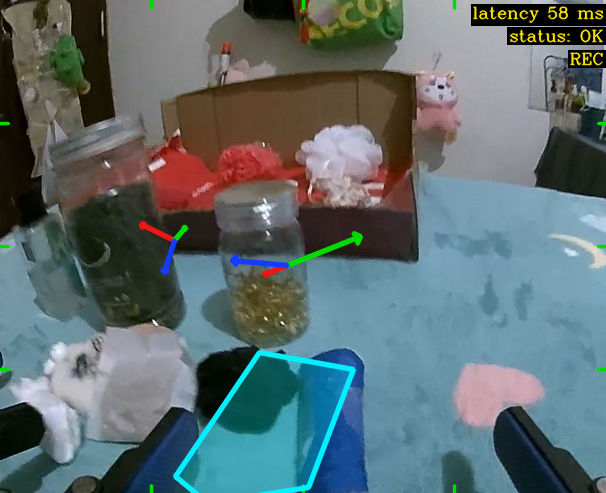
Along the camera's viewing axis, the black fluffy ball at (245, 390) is 133 millimetres out.
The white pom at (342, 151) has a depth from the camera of 402 millimetres.
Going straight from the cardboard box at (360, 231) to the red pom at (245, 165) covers 229 millimetres.
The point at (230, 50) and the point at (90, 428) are 1321 millimetres apart.
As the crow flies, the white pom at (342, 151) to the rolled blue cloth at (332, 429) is 337 millimetres.
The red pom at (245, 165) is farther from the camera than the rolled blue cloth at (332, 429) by 311 millimetres.
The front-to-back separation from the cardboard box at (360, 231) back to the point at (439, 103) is 789 millimetres.
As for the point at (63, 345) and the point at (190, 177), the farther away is the point at (190, 177).
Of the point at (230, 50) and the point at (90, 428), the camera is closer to the point at (90, 428).
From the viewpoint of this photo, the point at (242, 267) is 172 millimetres away.
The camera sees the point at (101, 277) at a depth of 175 millimetres.
